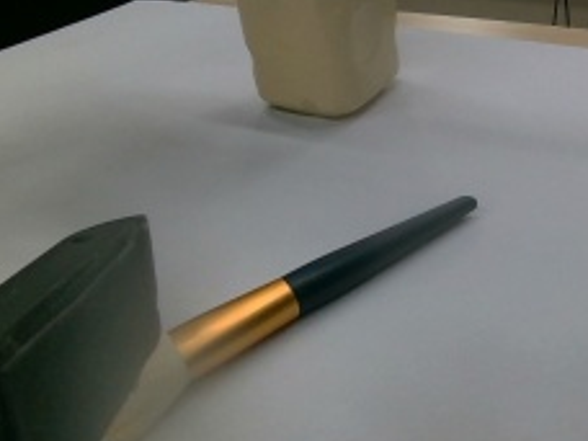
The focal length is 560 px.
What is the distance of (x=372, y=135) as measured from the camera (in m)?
0.337

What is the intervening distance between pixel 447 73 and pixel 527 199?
0.161 meters

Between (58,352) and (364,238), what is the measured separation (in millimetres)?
180

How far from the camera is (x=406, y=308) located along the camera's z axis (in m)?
0.221

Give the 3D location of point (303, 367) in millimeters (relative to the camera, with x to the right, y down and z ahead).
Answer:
(4, 53, 208)

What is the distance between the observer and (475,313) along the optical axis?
211 mm

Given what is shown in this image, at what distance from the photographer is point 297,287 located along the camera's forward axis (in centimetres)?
22.2

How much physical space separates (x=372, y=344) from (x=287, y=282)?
41 mm

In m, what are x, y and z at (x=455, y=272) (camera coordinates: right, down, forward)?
(0.068, 0.022, 0.230)

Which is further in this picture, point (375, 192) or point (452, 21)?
point (452, 21)

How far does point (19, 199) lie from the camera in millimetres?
347

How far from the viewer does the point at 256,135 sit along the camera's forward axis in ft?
1.189

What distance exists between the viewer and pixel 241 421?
196 mm

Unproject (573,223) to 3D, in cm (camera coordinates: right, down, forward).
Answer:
(12.7, 0.1, 24.0)

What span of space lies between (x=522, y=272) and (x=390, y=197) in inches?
3.20

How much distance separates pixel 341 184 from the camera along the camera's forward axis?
0.300 meters

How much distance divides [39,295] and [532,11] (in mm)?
1577

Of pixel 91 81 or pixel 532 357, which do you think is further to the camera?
pixel 91 81

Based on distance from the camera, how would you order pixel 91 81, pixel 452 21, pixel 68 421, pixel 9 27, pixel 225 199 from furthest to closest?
pixel 9 27 → pixel 452 21 → pixel 91 81 → pixel 225 199 → pixel 68 421

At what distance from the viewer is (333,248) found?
10.20 inches

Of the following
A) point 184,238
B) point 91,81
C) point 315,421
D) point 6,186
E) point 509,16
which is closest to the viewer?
point 315,421

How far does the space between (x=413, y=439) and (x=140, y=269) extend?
4.84 inches

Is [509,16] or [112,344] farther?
[509,16]
